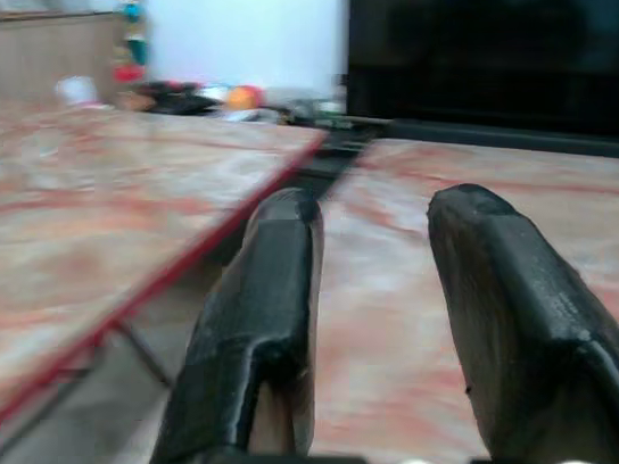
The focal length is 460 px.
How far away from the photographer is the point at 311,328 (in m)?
0.065

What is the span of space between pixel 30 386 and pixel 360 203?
0.364 metres

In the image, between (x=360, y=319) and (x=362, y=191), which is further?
(x=362, y=191)

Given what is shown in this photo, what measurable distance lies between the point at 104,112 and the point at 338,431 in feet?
3.003

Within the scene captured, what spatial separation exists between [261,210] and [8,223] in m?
0.542

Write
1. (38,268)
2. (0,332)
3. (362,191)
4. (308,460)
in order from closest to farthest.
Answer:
(308,460), (0,332), (38,268), (362,191)

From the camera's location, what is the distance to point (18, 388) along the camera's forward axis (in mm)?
313

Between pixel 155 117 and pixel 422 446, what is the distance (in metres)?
0.852

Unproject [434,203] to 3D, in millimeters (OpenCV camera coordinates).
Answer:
(27, -6, 100)

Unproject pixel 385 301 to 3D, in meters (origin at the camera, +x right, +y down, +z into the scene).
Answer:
(0.062, 0.057, 0.373)

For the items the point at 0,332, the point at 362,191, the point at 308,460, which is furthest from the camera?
the point at 362,191

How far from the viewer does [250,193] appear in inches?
23.00

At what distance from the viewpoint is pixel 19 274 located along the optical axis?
0.423m

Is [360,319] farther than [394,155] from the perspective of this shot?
No

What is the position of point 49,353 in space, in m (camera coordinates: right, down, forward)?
(-0.188, 0.088, 0.335)

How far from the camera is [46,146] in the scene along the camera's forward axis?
2.634ft

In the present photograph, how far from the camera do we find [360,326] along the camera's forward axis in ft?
1.137

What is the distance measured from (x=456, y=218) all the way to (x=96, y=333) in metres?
0.359

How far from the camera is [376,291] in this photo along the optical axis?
38.6cm

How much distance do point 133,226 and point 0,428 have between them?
0.238 m

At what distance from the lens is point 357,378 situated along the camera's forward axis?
303 millimetres

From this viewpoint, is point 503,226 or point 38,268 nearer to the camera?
point 503,226

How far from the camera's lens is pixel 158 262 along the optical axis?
0.440 metres
